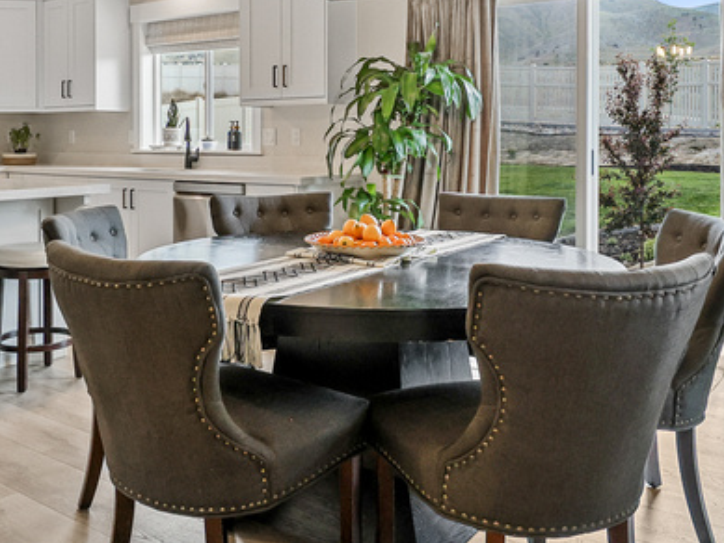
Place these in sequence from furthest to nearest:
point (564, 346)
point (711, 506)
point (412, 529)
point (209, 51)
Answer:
point (209, 51) > point (711, 506) > point (412, 529) > point (564, 346)

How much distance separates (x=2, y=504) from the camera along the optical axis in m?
2.56

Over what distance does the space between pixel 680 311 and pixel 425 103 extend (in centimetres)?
293

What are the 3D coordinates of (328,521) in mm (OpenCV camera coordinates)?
(-109, 688, 2435)

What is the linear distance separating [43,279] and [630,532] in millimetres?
2807

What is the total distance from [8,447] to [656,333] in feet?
7.89

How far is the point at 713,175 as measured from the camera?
407 cm

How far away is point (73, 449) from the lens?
3.02 meters

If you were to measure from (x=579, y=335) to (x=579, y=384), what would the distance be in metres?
0.10

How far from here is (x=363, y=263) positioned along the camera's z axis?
7.89 feet

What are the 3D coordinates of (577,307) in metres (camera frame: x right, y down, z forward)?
(0.37, 0.05, 1.48)

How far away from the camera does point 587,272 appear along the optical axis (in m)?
1.41

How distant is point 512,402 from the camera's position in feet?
5.23

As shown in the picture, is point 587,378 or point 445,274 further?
point 445,274

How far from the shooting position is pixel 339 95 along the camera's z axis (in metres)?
4.84

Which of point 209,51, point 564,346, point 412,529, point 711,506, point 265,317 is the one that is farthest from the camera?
point 209,51

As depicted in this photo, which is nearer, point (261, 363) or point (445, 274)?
point (261, 363)

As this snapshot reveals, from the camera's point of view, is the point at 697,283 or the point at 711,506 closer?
the point at 697,283

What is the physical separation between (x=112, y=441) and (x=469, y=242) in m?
1.49

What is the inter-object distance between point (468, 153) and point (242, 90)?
1.57 meters

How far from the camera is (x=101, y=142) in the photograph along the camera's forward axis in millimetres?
6349

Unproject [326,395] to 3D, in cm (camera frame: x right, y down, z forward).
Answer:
(-10, 29, 210)

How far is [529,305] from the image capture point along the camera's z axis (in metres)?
1.48
